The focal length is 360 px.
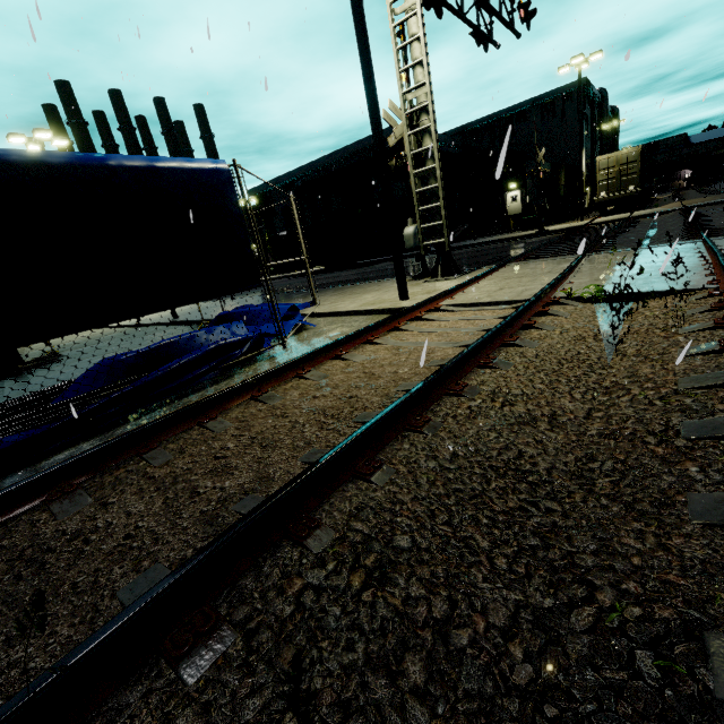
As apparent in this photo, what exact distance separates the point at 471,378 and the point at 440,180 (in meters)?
7.87

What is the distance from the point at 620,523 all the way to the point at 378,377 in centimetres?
265

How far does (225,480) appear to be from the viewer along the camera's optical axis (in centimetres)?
261

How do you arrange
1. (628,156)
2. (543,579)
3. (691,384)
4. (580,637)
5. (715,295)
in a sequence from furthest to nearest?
(628,156) → (715,295) → (691,384) → (543,579) → (580,637)

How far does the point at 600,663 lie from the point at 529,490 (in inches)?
35.3

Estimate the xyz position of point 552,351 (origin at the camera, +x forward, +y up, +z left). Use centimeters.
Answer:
(394, 12, -208)

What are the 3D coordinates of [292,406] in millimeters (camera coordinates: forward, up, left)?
(3707, -458, 712)

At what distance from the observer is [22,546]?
232cm

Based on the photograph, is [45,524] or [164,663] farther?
[45,524]

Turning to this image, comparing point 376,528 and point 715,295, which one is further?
point 715,295

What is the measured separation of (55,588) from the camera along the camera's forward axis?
1921mm

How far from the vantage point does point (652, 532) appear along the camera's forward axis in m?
1.62

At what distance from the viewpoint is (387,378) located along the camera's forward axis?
157 inches

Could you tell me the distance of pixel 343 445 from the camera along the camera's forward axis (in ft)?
7.59

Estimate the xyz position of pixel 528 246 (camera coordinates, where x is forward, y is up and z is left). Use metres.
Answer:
(18.94, 6.07, -8.73)

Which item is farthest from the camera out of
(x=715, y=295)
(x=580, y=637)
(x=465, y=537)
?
(x=715, y=295)

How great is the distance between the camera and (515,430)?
2.60 metres

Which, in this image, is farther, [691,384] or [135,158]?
[135,158]

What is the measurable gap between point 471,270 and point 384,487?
10595mm

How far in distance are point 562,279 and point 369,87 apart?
5425mm

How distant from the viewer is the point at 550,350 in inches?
157

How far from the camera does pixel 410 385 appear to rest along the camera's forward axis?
359cm

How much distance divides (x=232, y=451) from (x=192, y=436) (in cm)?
69
